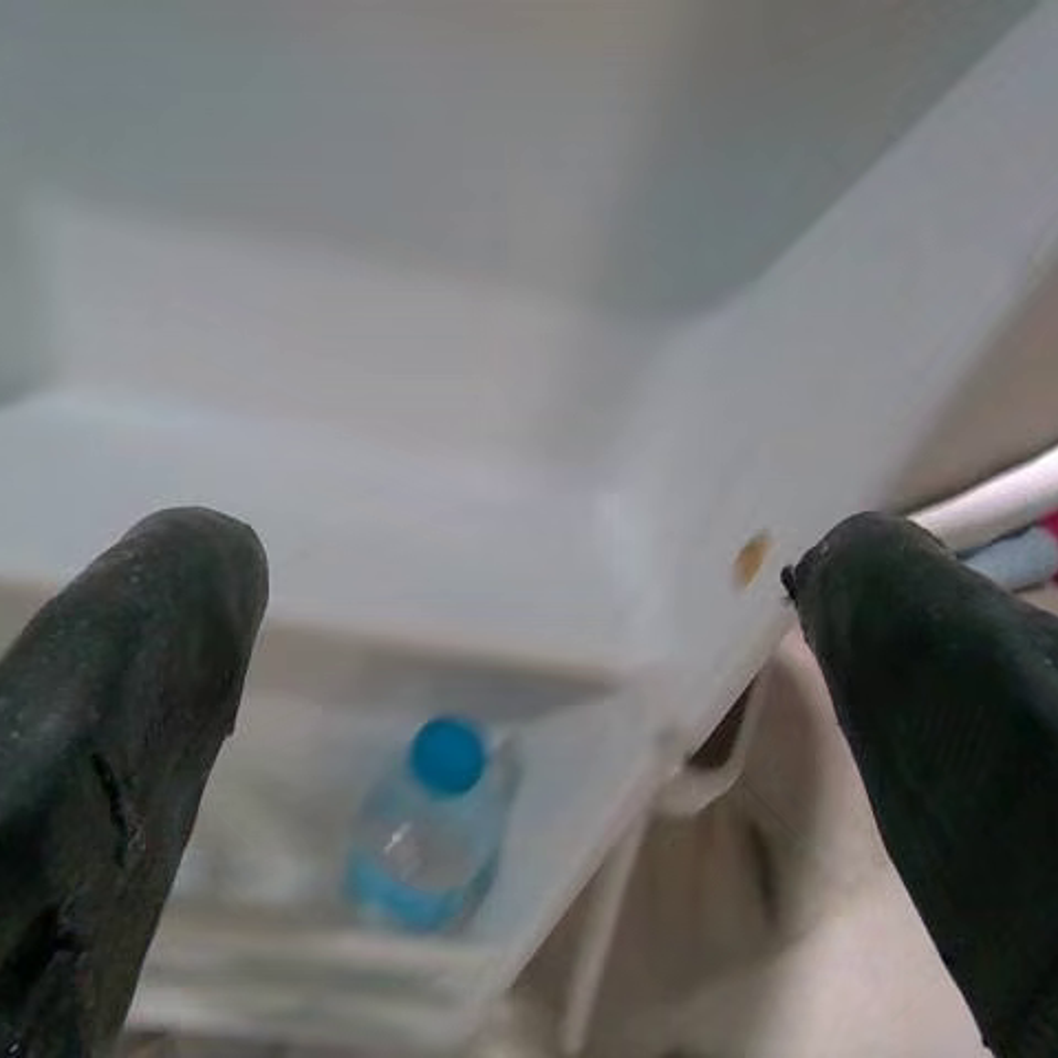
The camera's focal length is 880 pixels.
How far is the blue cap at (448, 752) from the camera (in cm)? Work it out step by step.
Real span ≈ 2.7 cm
Edges: (448, 717), (448, 794)
Apparent span = 794 − 717 = 77 px
Depth = focal length × real span / apparent span = 880 × 2.7 / 77 = 30.9 cm
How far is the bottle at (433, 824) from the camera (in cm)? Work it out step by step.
Real span ≈ 5.5 cm
Edges: (361, 810), (501, 838)
Apparent span = √((501 − 361)² + (838 − 810)²) = 143 px
Depth = focal length × real span / apparent span = 880 × 5.5 / 143 = 33.8 cm
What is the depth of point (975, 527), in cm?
29.6
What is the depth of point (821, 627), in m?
0.10
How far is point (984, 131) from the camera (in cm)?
13.2
